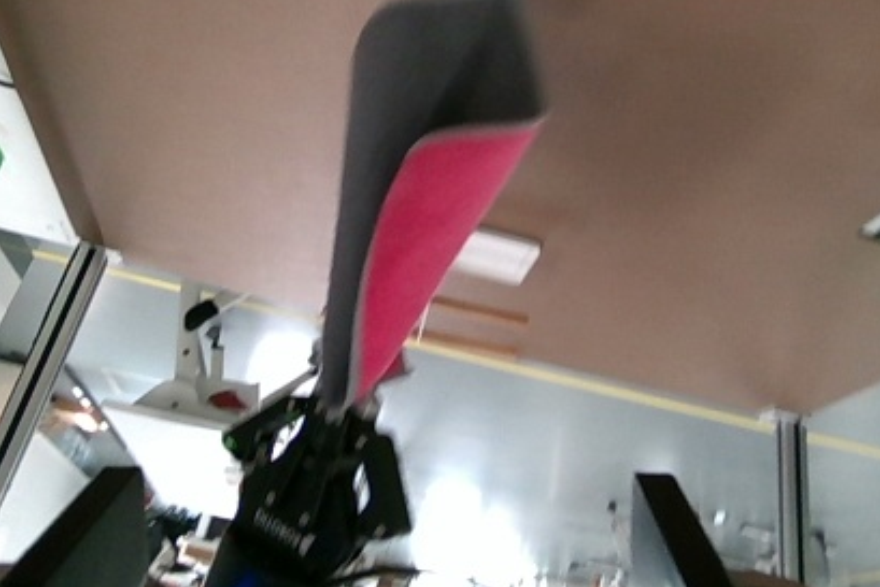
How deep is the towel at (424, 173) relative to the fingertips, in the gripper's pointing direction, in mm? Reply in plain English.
The approach-axis offset between the TCP and the towel at (424, 173) is 306 mm.
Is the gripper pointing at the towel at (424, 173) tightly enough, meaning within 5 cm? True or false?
True.
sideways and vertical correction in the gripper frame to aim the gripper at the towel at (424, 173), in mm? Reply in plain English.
In the gripper's own frame, pointing the fingers straight at the towel at (424, 173) calls for a shift of 1 mm to the left and 32 mm up.
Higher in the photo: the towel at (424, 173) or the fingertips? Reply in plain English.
In the photo, the towel at (424, 173) appears higher than the fingertips.
